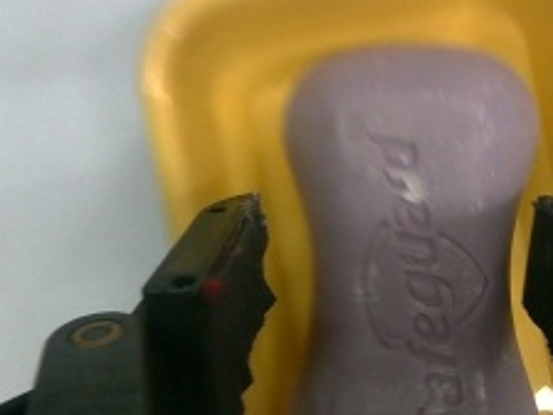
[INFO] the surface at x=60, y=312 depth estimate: 14.6 cm.
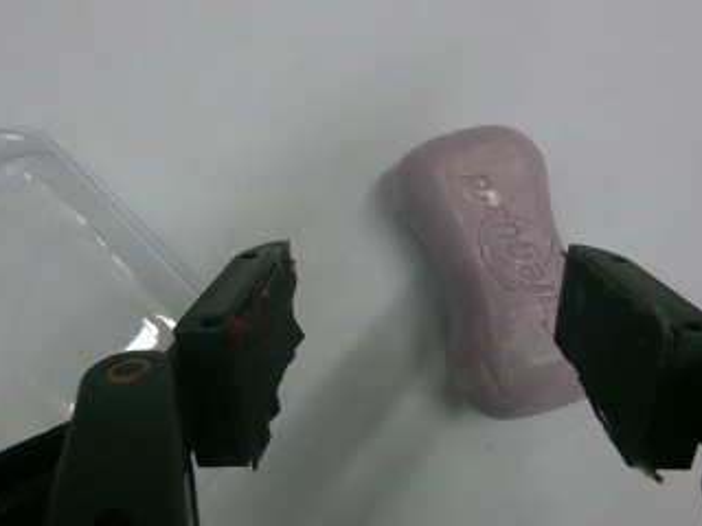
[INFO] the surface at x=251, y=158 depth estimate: 18.2 cm.
